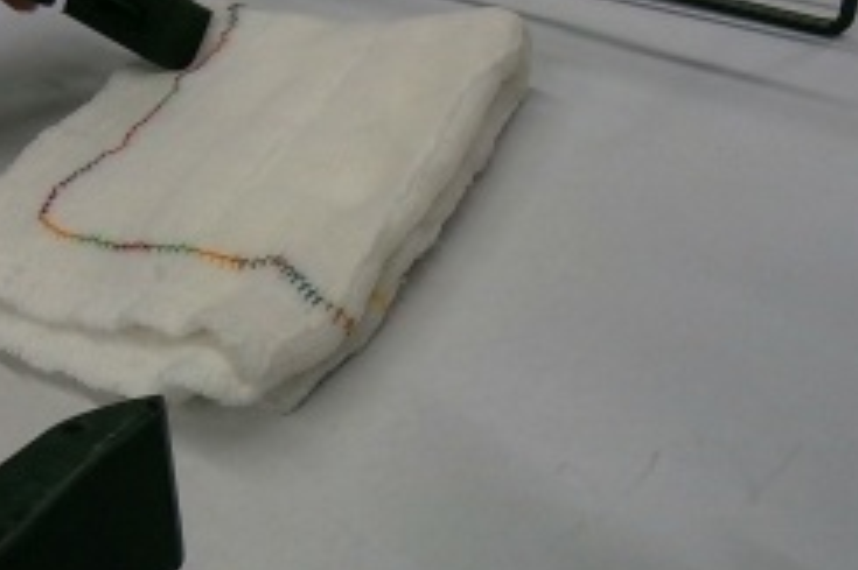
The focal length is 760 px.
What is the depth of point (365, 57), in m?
0.214
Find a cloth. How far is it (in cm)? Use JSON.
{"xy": [180, 257], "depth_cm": 18.3}
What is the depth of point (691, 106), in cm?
20.4
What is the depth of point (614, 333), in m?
0.163
